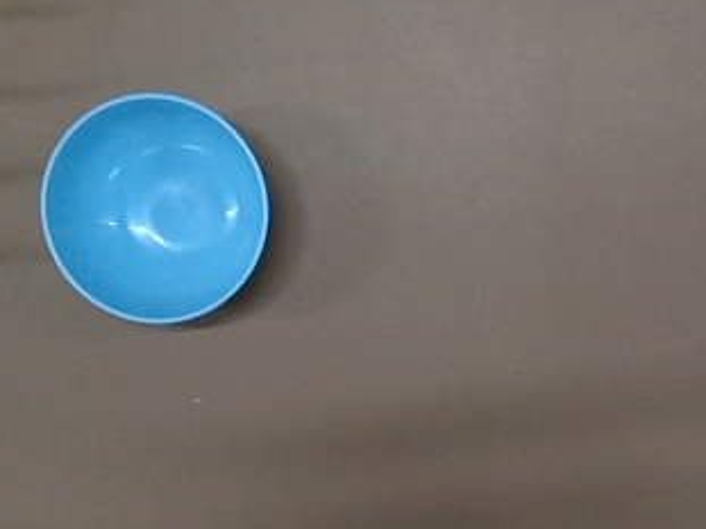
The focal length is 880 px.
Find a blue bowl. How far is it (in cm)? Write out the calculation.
Position in the image: (153, 189)
Edges: (73, 126), (236, 290)
Apparent size = √((236 - 73)² + (290 - 126)²) = 231 px
Actual size ≈ 13.4 cm
Distance from the camera = focal length × actual size / apparent size = 880 × 13.4 / 231 = 51.0 cm
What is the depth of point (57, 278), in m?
0.57
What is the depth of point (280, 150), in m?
0.56
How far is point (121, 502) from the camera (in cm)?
58.1
